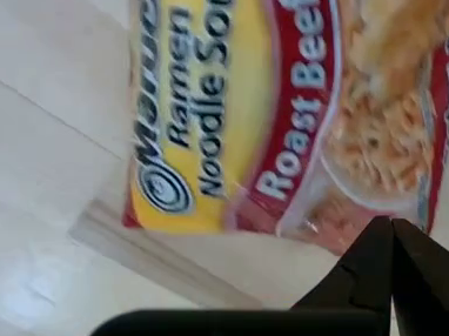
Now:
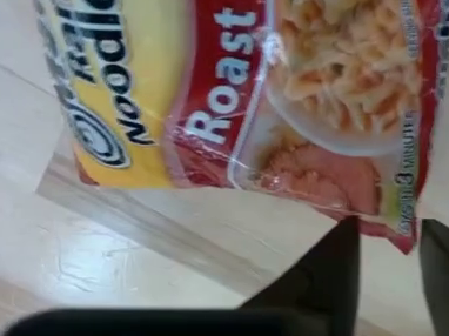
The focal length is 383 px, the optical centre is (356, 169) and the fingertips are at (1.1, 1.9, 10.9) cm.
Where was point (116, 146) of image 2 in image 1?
[185, 196]
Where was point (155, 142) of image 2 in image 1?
[225, 195]
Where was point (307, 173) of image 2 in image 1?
[344, 224]
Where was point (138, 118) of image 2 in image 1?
[217, 175]
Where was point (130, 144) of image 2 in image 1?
[200, 196]
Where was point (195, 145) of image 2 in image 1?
[261, 198]
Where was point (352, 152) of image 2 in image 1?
[380, 206]
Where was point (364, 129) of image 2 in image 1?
[391, 189]
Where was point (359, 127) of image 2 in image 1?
[387, 188]
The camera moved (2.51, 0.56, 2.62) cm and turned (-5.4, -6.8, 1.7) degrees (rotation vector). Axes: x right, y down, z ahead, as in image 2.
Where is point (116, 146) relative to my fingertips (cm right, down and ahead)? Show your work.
In image 1: (185, 196)
Lens distortion: small
With the camera's turn undone = (185, 196) rotated by (5.4, 6.8, -1.7) degrees = (238, 164)
Disparity in x = 238 - 116 = 122 px
Pixels from centre = 238 - 356 = -118 px
Depth = (focal length * move right - pixels from centre * move ahead) / disparity = (383 * 2.51 - (-118) * 2.62) / 122 = (961.33 - (-309.16)) / 122 = 1270.49 / 122 = 10.4 cm
Right of the camera = (x - centre x) * depth / focal length = (116 - 356) * 10.4 / 383 = -6.5 cm
Down from the camera = (y - centre y) * depth / focal length = (146 - 169) * 10.4 / 383 = -0.6 cm
From the fingertips = (right, down, depth) - fingertips = (-6.5, -0.6, 10.4) - (1.1, 1.9, 10.9) = (-7.6, -2.5, -0.5) cm
Between the fingers? no
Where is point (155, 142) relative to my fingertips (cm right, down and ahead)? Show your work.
In image 1: (225, 195)
Lens distortion: small
With the camera's turn undone = (225, 195) rotated by (5.4, 6.8, -1.7) degrees = (275, 162)
Disparity in x = 275 - 155 = 120 px
Pixels from centre = 275 - 356 = -81 px
Depth = (focal length * move right - pixels from centre * move ahead) / disparity = (383 * 2.51 - (-81) * 2.62) / 120 = (961.33 - (-212.22)) / 120 = 1173.55 / 120 = 9.8 cm
Right of the camera = (x - centre x) * depth / focal length = (155 - 356) * 9.8 / 383 = -5.1 cm
Down from the camera = (y - centre y) * depth / focal length = (142 - 169) * 9.8 / 383 = -0.7 cm
From the fingertips = (right, down, depth) - fingertips = (-5.1, -0.7, 9.8) - (1.1, 1.9, 10.9) = (-6.2, -2.6, -1.1) cm
Between the fingers? no
